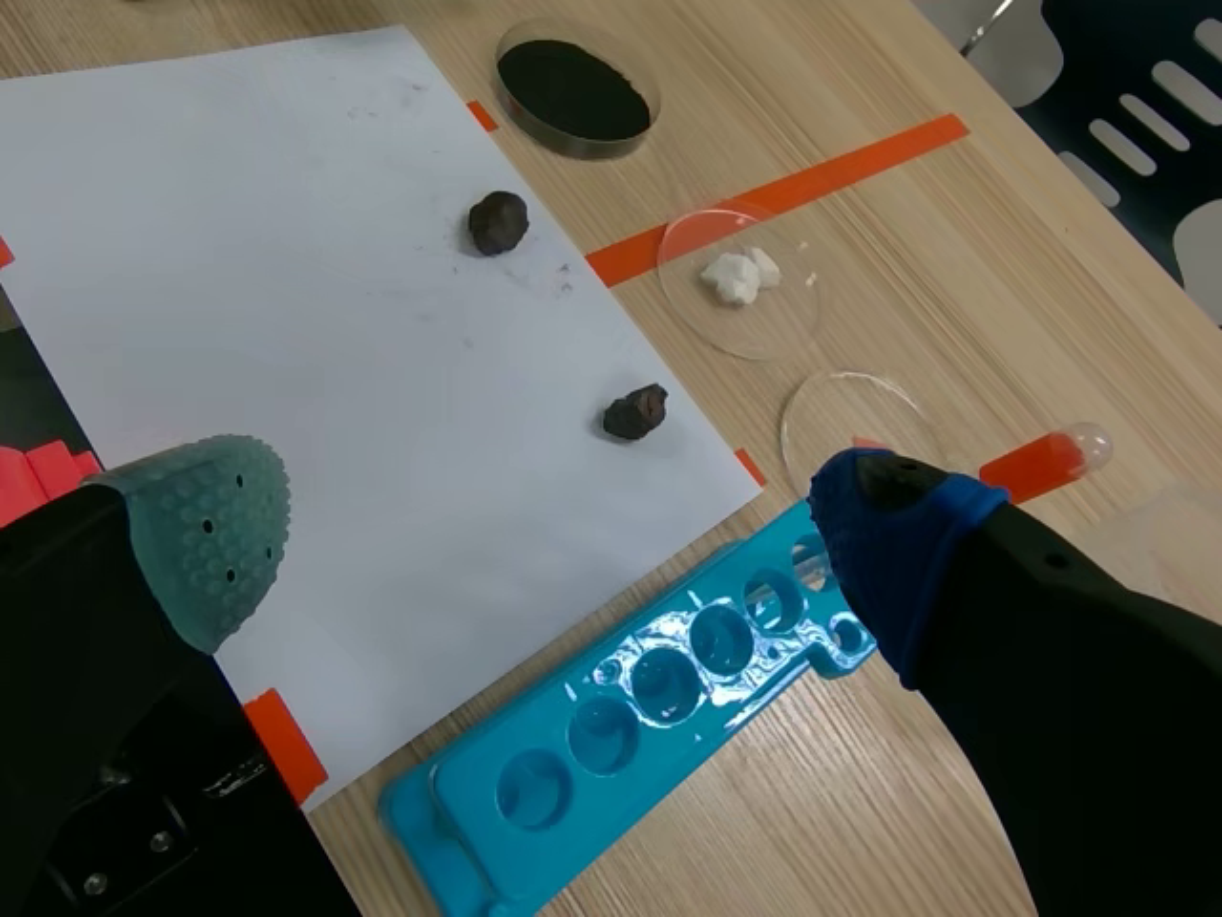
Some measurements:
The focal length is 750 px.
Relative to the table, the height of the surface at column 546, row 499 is 0.0 cm.
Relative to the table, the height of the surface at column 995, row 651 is 20.4 cm.
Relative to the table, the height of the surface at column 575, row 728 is 4.7 cm.
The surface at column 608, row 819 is 5.1 cm above the table.
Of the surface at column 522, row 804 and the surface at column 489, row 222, the surface at column 522, row 804 is higher.
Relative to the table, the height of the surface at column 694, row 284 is 0.0 cm.
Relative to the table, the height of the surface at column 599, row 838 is 5.0 cm.
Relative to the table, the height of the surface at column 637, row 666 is 5.8 cm.
